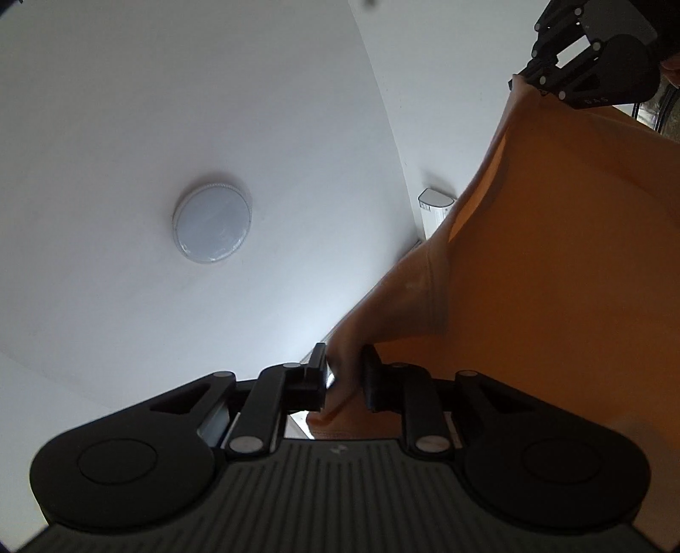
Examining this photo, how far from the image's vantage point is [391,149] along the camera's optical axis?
237.3 cm

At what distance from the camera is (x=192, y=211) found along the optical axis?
1648mm

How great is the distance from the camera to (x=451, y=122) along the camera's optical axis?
1.811 m

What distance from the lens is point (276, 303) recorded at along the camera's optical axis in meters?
2.388

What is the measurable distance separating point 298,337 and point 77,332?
1822mm

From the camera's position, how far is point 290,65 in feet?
5.099

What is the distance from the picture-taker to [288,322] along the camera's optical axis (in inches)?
101.07

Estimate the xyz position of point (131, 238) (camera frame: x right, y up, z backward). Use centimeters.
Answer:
(-116.0, 21.3, -147.0)

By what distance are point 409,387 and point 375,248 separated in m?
2.759

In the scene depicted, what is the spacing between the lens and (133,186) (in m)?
1.354

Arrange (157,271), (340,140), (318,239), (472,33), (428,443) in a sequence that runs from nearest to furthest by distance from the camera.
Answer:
(428,443), (472,33), (157,271), (340,140), (318,239)

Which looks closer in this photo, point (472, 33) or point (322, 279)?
point (472, 33)

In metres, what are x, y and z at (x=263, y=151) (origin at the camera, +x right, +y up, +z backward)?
(-0.466, 0.749, -1.750)

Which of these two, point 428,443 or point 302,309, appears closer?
point 428,443

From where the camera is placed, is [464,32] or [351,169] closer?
[464,32]

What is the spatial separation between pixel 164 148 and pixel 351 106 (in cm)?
125.0

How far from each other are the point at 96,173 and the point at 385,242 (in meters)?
2.367

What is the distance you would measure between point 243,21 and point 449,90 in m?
1.279

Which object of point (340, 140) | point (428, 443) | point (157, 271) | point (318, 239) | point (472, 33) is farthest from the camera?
point (318, 239)

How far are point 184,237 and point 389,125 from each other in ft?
5.532

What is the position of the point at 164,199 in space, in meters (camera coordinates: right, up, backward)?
(-0.967, 0.424, -1.504)

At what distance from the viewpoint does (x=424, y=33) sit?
1.414 metres

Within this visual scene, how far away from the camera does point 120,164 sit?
1257mm
